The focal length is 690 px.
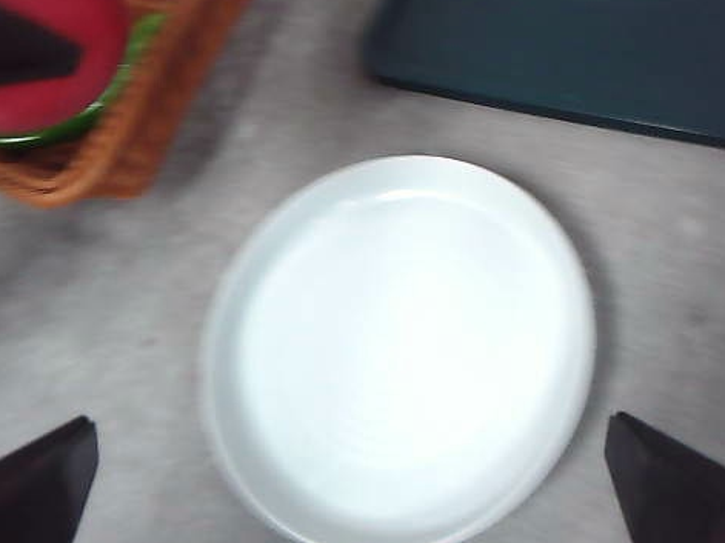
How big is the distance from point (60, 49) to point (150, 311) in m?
0.216

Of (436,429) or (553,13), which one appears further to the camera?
(553,13)

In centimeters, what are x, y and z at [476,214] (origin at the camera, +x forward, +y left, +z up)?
(32.8, -5.4, 2.7)

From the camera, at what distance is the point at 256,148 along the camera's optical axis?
408 mm

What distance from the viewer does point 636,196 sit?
309 mm

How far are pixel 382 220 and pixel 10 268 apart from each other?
267 millimetres

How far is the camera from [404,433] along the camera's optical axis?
309mm

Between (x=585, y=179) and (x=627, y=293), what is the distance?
0.058m

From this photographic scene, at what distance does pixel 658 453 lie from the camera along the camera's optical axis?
4.13 inches

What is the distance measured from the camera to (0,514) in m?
0.094

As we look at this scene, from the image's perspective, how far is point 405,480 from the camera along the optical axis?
0.988 ft

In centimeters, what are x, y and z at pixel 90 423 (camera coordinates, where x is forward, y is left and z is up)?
(12.4, 4.9, -2.7)

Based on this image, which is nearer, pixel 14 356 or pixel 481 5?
pixel 481 5

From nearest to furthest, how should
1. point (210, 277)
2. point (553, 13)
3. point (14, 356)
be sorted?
point (553, 13), point (210, 277), point (14, 356)

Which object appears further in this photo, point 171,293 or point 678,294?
point 171,293

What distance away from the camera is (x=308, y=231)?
363 millimetres

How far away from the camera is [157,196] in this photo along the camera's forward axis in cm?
42.7

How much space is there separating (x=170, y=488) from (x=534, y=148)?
9.79 inches

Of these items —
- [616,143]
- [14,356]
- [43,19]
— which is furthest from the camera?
[14,356]

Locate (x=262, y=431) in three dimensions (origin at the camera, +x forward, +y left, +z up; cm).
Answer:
(33.5, 4.8, -7.7)

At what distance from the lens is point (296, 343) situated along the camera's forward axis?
34.6 centimetres

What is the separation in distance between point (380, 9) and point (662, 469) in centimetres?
34.5

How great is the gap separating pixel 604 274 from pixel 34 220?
365 millimetres
